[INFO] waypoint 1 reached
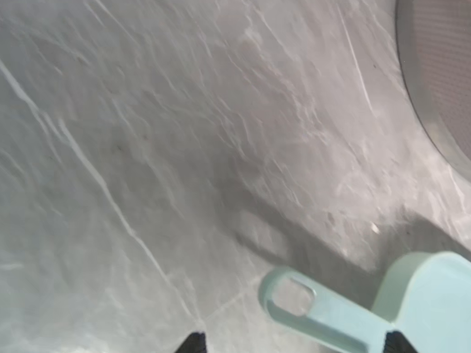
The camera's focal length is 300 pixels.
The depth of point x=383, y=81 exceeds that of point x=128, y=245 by 2.4 cm.
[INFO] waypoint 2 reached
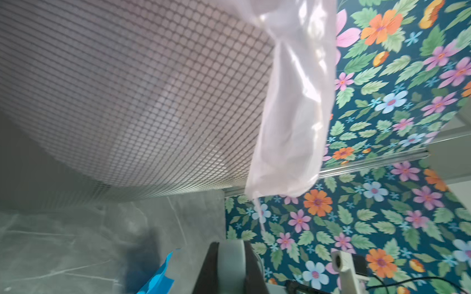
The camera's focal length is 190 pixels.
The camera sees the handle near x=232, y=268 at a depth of 6.9 cm.
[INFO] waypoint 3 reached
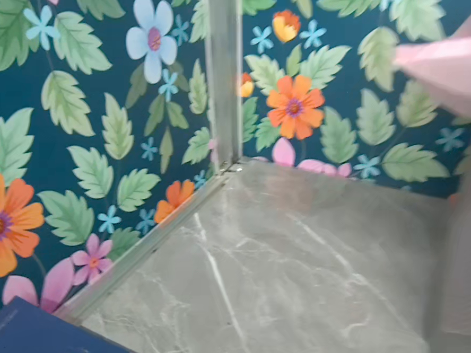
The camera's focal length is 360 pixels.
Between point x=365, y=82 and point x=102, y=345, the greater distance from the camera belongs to point x=365, y=82.
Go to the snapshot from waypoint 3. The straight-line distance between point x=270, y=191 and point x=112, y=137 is 21.0 cm.
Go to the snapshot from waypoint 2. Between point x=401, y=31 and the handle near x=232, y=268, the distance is 62.8 cm.
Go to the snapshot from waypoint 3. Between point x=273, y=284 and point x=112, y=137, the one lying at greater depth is point x=112, y=137.
